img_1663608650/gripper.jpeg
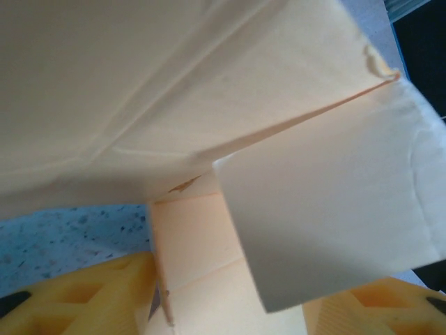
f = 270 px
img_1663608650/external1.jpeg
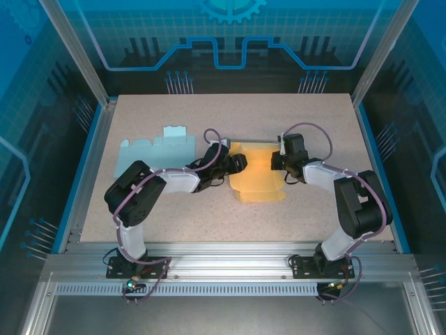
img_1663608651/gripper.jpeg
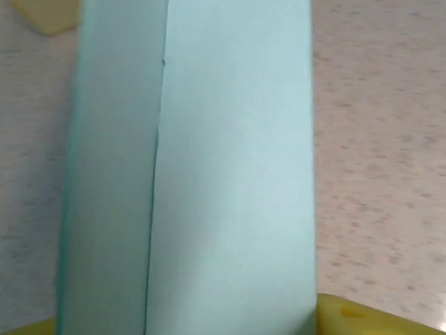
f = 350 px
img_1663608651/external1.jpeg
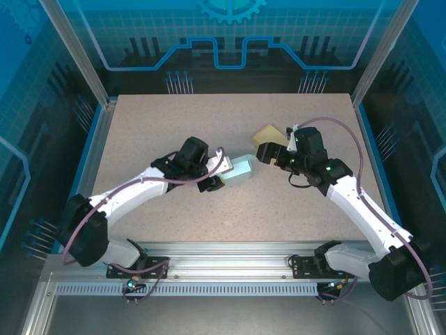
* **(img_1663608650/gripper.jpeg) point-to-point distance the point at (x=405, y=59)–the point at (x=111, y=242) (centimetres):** 66.8
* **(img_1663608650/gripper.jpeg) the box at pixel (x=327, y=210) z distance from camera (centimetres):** 6.3
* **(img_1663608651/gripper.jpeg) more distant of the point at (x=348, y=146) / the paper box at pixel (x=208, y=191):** point at (x=348, y=146)
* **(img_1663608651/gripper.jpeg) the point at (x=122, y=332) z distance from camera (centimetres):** 6.4
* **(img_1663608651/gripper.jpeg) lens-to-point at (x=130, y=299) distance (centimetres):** 6.6
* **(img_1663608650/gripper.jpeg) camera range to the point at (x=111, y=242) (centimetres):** 13.1
